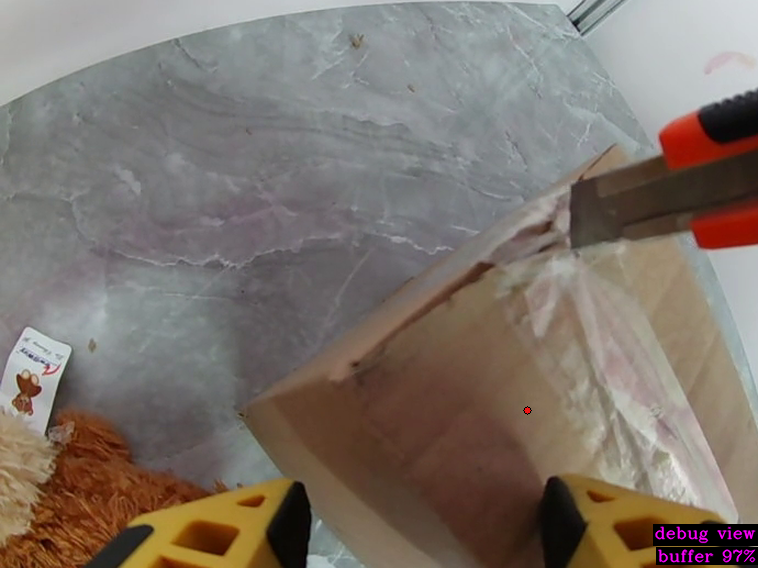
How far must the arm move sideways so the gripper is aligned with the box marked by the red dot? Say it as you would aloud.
right two centimetres
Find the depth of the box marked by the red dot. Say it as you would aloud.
ten centimetres
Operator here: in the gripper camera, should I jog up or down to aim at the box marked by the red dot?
up
